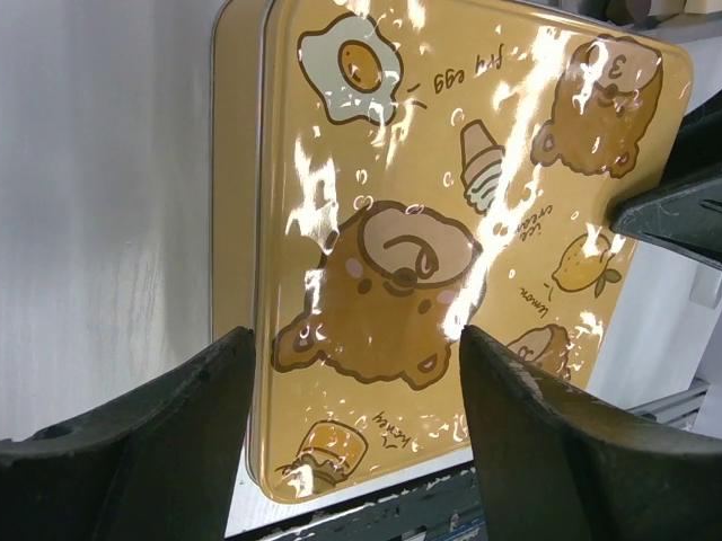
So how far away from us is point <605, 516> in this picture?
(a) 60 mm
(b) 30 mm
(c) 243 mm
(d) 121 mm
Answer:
a
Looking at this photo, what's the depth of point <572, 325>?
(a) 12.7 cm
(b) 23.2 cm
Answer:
b
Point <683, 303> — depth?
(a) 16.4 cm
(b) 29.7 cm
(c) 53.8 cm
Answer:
c
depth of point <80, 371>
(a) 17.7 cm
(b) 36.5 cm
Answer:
a
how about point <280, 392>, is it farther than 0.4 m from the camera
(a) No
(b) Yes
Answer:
a
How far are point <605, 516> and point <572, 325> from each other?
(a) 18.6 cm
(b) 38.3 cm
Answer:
a
